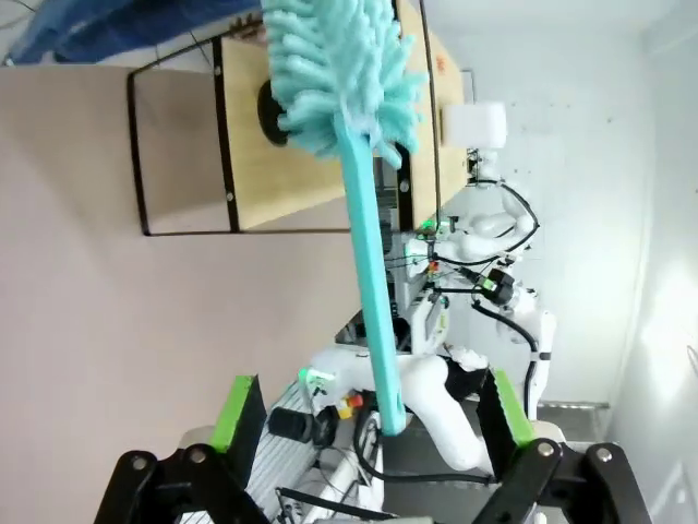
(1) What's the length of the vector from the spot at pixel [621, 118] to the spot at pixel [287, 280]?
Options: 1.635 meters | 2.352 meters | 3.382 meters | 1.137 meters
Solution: 3.382 meters
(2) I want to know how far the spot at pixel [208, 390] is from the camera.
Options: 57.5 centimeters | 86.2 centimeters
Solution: 57.5 centimeters
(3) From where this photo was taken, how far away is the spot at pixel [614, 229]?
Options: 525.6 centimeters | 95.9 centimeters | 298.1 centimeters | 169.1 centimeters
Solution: 298.1 centimeters
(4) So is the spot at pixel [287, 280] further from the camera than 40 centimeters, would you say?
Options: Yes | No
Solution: Yes
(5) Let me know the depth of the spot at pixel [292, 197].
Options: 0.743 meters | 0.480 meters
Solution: 0.480 meters
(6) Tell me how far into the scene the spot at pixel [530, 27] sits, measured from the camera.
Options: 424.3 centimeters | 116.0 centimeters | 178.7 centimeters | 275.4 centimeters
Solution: 275.4 centimeters
